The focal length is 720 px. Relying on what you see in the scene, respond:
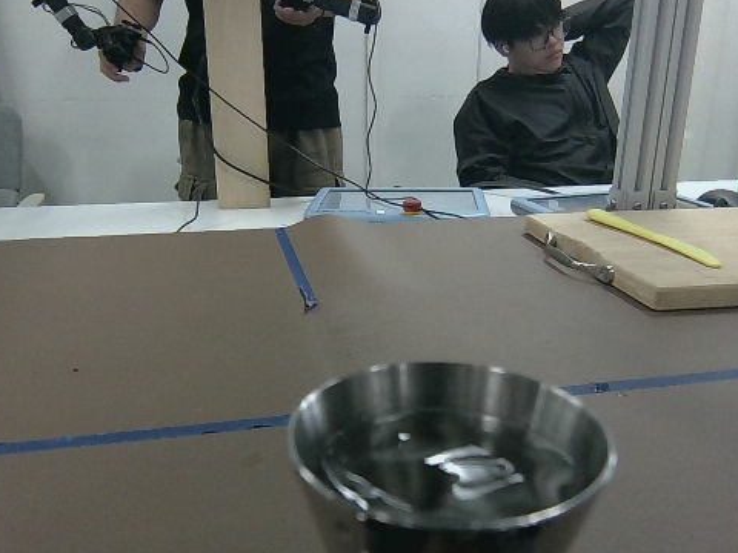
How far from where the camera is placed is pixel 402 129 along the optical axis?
2.693 m

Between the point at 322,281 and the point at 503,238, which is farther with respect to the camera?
the point at 503,238

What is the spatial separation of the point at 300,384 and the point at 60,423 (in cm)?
12.1

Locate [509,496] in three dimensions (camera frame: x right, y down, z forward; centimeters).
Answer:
(3.2, 5.1, 16.2)

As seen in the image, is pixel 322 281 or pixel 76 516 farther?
pixel 322 281

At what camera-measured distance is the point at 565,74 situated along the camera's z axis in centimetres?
201.7

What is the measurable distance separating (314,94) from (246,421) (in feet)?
4.566

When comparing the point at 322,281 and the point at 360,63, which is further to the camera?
the point at 360,63

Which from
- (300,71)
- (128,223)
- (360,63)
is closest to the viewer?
(128,223)

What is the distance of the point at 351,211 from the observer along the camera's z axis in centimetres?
115.6

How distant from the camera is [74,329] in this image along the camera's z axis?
18.37 inches

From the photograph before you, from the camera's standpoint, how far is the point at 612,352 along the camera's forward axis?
0.430 metres

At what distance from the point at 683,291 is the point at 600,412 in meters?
0.176

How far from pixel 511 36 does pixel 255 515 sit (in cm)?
188.1

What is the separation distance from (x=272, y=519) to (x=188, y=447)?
0.071m

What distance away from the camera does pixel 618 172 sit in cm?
78.0

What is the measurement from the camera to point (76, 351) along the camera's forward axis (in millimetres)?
433

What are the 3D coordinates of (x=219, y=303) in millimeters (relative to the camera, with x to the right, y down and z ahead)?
(-108, 20, 516)

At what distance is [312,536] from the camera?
0.867 feet

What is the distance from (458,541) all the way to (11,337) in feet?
1.339

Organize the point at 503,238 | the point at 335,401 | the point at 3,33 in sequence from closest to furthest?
the point at 335,401 < the point at 503,238 < the point at 3,33

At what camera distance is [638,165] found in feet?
2.497

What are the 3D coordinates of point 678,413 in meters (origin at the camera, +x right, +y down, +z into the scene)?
(0.156, 0.069, 0.356)
